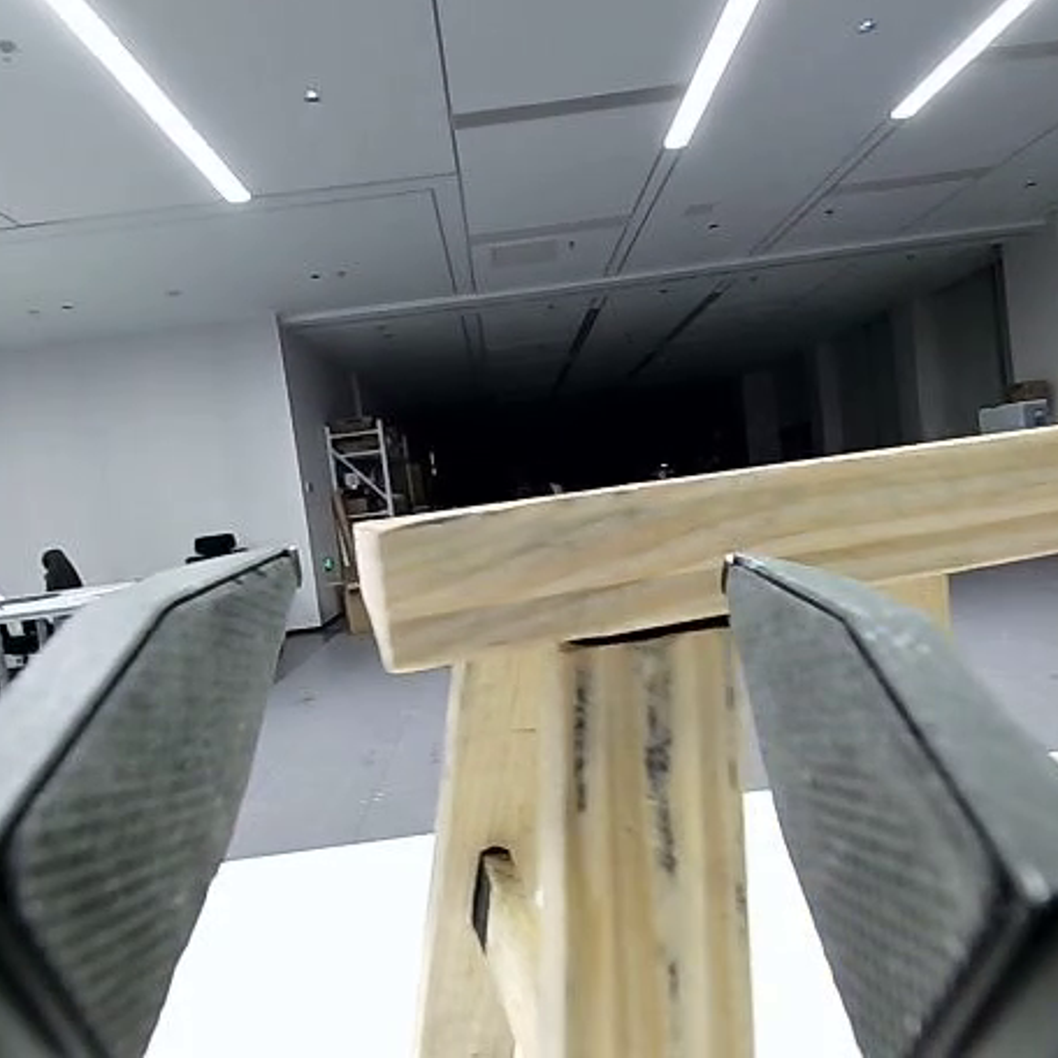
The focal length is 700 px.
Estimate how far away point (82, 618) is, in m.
0.07
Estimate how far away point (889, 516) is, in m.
0.14
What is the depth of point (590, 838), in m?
0.13
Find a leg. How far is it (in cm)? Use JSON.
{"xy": [643, 792], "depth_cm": 13.2}
